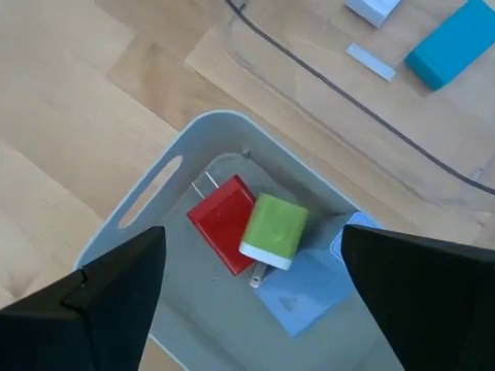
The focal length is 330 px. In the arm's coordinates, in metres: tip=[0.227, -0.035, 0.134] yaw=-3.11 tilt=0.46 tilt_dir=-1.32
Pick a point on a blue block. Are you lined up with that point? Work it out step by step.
Blue block: at (473, 27)
Spot straight below the gripper: (261, 229)
Gap right in the picture: about 0.152 m
Gap up in the picture: about 0.143 m
Picture right, in the arm's axes = (cos(yaw), sin(yaw)) = (cos(-3.11), sin(-3.11)) = (-1.000, -0.032)
Picture up, in the arm's axes = (-sin(yaw), cos(yaw)) = (0.032, -1.000)
Move = gap right * picture right + gap up * picture up = 0.152 * (-1.000, -0.032) + 0.143 * (0.032, -1.000) = (-0.147, -0.148) m
Target = tip + move = (0.227, -0.035) + (-0.147, -0.148) = (0.080, -0.183) m
Length of the move = sqrt((-0.147)^2 + (-0.148)^2) = 0.209 m
Lined up (within 0.02 m)? 0.209 >= 0.02, so no
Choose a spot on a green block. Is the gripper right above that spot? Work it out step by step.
Green block: at (276, 222)
Spot straight below the gripper: (261, 229)
Gap right in the picture: about 0.009 m
Gap up in the picture: about 0.005 m
Picture right, in the arm's axes = (cos(yaw), sin(yaw)) = (cos(-3.11), sin(-3.11)) = (-1.000, -0.032)
Picture up, in the arm's axes = (-sin(yaw), cos(yaw)) = (0.032, -1.000)
Move = gap right * picture right + gap up * picture up = 0.009 * (-1.000, -0.032) + 0.005 * (0.032, -1.000) = (-0.009, -0.005) m
Target = tip + move = (0.227, -0.035) + (-0.009, -0.005) = (0.218, -0.040) m
Length of the move = sqrt((-0.009)^2 + (-0.005)^2) = 0.010 m
Lined up (within 0.02 m)? 0.010 < 0.02, so yes
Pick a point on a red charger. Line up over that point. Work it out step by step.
Red charger: at (220, 215)
Spot straight below the gripper: (261, 229)
Gap right in the picture: about -0.029 m
Gap up in the picture: about 0.008 m
Picture right, in the arm's axes = (cos(yaw), sin(yaw)) = (cos(-3.11), sin(-3.11)) = (-1.000, -0.032)
Picture up, in the arm's axes = (-sin(yaw), cos(yaw)) = (0.032, -1.000)
Move = gap right * picture right + gap up * picture up = -0.029 * (-1.000, -0.032) + 0.008 * (0.032, -1.000) = (0.029, -0.007) m
Target = tip + move = (0.227, -0.035) + (0.029, -0.007) = (0.256, -0.042) m
Length of the move = sqrt(0.029^2 + (-0.007)^2) = 0.030 m
Lined up before the move (within 0.02 m)? 0.030 >= 0.02, so no
